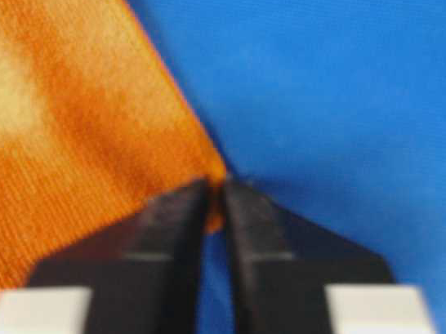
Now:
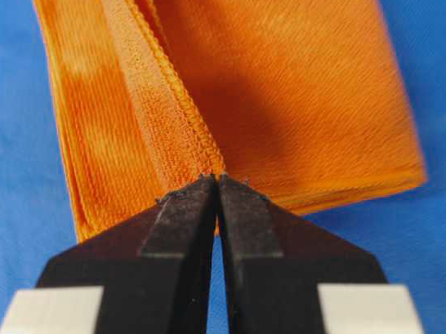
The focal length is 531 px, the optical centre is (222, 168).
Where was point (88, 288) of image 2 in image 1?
on the gripper
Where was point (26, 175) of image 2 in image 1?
out of view
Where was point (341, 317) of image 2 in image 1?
on the gripper
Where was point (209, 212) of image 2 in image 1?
on the gripper
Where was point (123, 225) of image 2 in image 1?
on the gripper
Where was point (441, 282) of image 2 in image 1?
out of view
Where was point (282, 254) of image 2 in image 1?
on the gripper
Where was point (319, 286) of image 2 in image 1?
on the gripper
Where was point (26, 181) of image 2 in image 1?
out of view
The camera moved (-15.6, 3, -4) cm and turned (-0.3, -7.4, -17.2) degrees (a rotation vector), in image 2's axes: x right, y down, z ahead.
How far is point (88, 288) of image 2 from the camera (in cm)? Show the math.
Match in image 1: it moves with the camera, so can't triangulate
Depth ≈ 7.9 cm
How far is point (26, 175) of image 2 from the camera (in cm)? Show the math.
Match in image 1: out of view, so can't triangulate
Depth ≈ 24.0 cm
